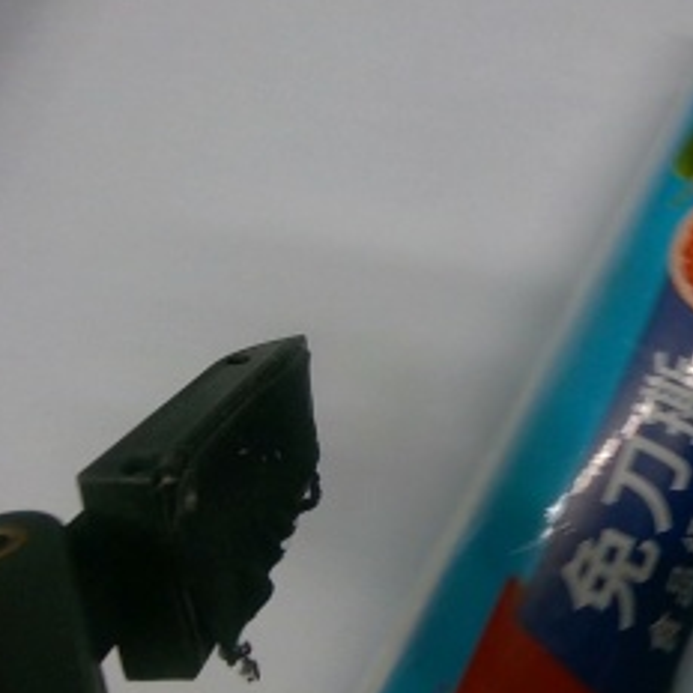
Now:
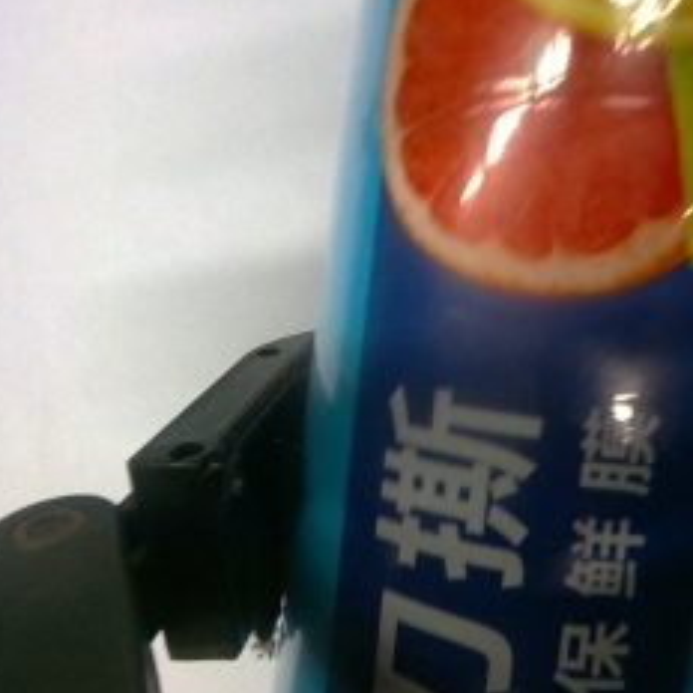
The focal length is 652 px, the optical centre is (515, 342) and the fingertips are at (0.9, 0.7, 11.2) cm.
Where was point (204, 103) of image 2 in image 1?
[446, 227]
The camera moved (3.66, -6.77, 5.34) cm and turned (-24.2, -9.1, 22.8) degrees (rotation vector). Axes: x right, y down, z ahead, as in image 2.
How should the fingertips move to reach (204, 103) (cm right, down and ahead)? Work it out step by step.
In image 1: (446, 227)
Lens distortion: small
Without the rotation = (446, 227) rotated by (24.2, 9.1, -22.8) degrees = (439, -66)
Shift in x = 439 - 204 = 235 px
Pixels from centre = 439 - 515 = -76 px
Depth = (focal length * move right - pixels from centre * move ahead) / shift = (652 * 3.66 - (-76) * 5.34) / 235 = (2386.32 - (-405.84)) / 235 = 2792.16 / 235 = 11.9 cm
Right of the camera = (x - centre x) * depth / focal length = (204 - 515) * 11.9 / 652 = -5.7 cm
Down from the camera = (y - centre y) * depth / focal length = (103 - 342) * 11.9 / 652 = -4.4 cm
From the fingertips = (right, down, depth) - fingertips = (-5.7, -4.4, 11.9) - (0.9, 0.7, 11.2) = (-6.6, -5.1, 0.7) cm
Would the fingertips close on that exact spot? no
